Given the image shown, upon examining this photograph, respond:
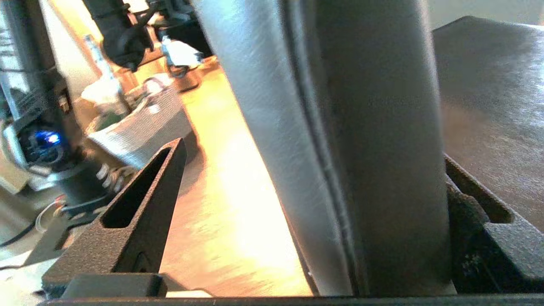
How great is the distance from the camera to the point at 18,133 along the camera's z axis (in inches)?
14.62

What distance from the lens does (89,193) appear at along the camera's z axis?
17.80 inches

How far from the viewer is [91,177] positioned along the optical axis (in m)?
0.449
